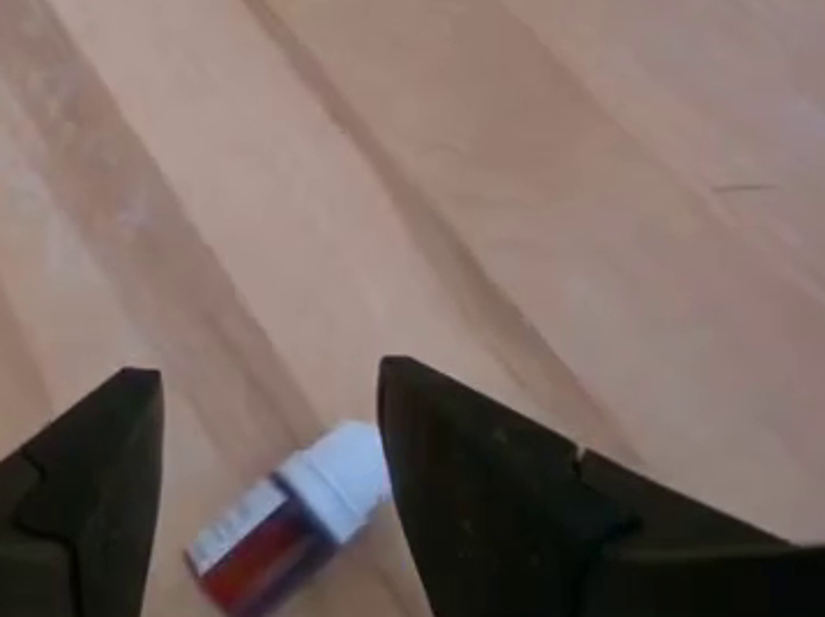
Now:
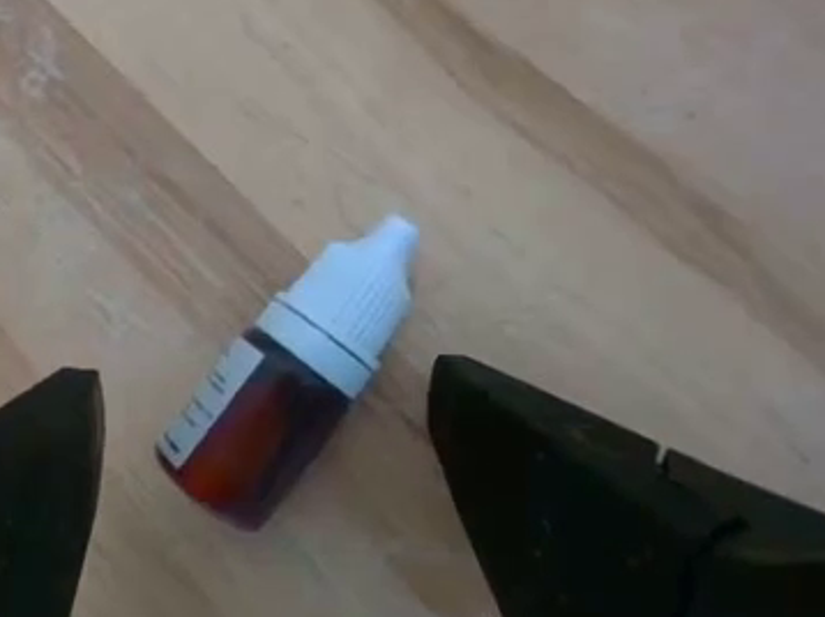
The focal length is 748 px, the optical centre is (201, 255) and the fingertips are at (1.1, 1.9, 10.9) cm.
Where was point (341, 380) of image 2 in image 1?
[336, 528]
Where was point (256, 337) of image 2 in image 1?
[278, 481]
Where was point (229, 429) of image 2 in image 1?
[246, 551]
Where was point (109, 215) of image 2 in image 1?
[169, 347]
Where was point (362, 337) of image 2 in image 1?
[358, 497]
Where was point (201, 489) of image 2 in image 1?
[216, 592]
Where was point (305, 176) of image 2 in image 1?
[334, 356]
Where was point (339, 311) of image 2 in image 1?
[345, 474]
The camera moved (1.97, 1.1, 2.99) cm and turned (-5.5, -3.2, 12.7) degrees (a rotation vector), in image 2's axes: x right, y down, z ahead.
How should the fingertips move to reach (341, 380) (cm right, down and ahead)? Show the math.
Same point in image 1: (336, 528)
Lens distortion: small
With the camera's turn undone = (336, 528) rotated by (5.5, 3.2, -12.7) degrees = (423, 413)
Disparity in x = 423 - 341 = 82 px
Pixels from centre = 423 - 201 = 222 px
Depth = (focal length * move right - pixels from centre * move ahead) / disparity = (748 * 1.97 - 222 * 2.99) / 82 = (1473.56 - 663.78) / 82 = 809.78 / 82 = 9.9 cm
Right of the camera = (x - centre x) * depth / focal length = (341 - 201) * 9.9 / 748 = 1.9 cm
Down from the camera = (y - centre y) * depth / focal length = (380 - 255) * 9.9 / 748 = 1.7 cm
From the fingertips = (right, down, depth) - fingertips = (1.9, 1.7, 9.9) - (1.1, 1.9, 10.9) = (0.8, -0.2, -1.0) cm
Between the fingers? yes
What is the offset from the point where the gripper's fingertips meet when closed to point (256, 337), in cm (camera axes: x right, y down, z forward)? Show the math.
Same point in image 1: (278, 481)
Lens distortion: small
With the camera's turn undone = (278, 481) rotated by (5.5, 3.2, -12.7) degrees = (357, 380)
Disparity in x = 357 - 256 = 101 px
Pixels from centre = 357 - 201 = 156 px
Depth = (focal length * move right - pixels from centre * move ahead) / disparity = (748 * 1.97 - 156 * 2.99) / 101 = (1473.56 - 466.44) / 101 = 1007.12 / 101 = 10.0 cm
Right of the camera = (x - centre x) * depth / focal length = (256 - 201) * 10.0 / 748 = 0.7 cm
Down from the camera = (y - centre y) * depth / focal length = (337 - 255) * 10.0 / 748 = 1.1 cm
From the fingertips = (right, down, depth) - fingertips = (0.7, 1.1, 10.0) - (1.1, 1.9, 10.9) = (-0.4, -0.8, -0.9) cm
Between the fingers? maybe
